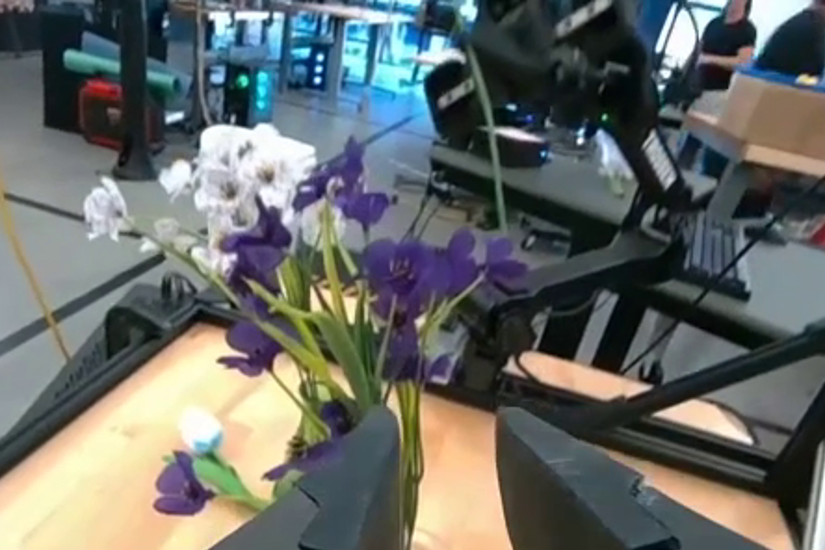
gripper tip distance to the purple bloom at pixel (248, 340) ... 15.4 centimetres
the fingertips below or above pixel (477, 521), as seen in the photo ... above
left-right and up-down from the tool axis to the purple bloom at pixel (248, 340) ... left: 6.9 centimetres; down: 2.9 centimetres
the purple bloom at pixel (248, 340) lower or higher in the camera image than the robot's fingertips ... higher
